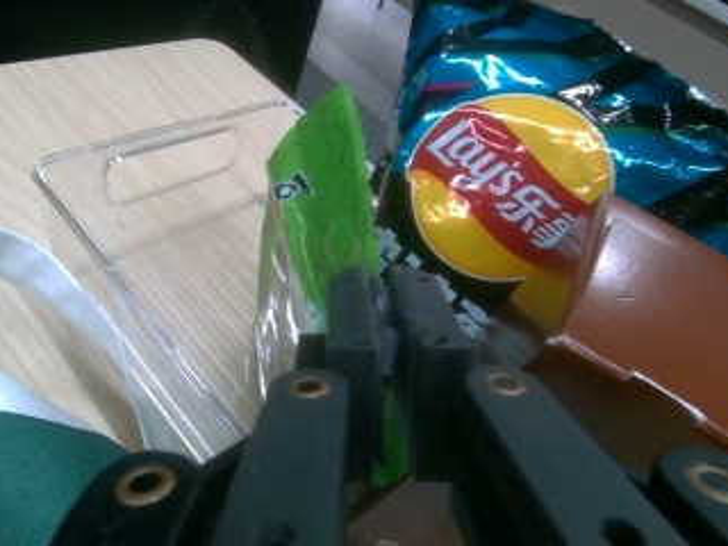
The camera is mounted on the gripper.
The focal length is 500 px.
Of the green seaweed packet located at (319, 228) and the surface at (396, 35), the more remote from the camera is the surface at (396, 35).
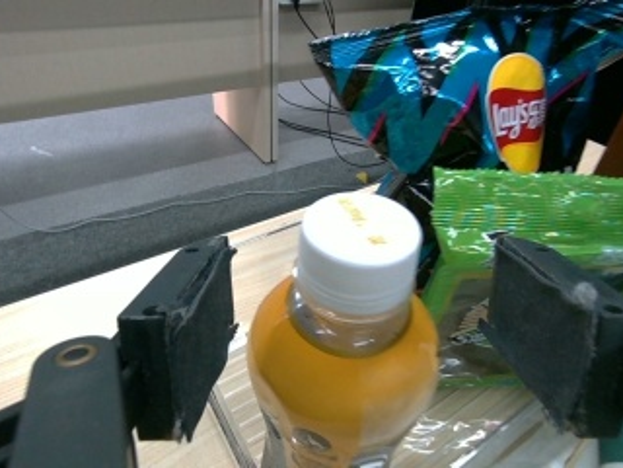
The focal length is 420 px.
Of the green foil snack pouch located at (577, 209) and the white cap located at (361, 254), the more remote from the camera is the green foil snack pouch.
